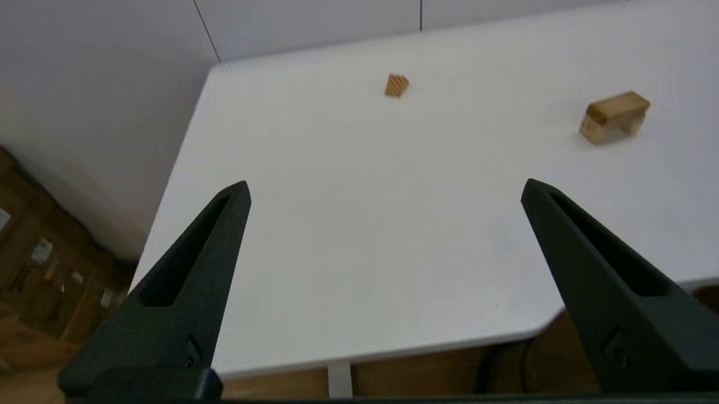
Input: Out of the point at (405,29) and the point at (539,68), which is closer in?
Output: The point at (539,68)
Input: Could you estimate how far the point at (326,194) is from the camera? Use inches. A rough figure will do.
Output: Around 18 inches
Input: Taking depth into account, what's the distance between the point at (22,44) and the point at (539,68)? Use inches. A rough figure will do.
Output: Around 36 inches
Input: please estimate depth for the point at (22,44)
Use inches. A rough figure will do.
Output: Around 26 inches
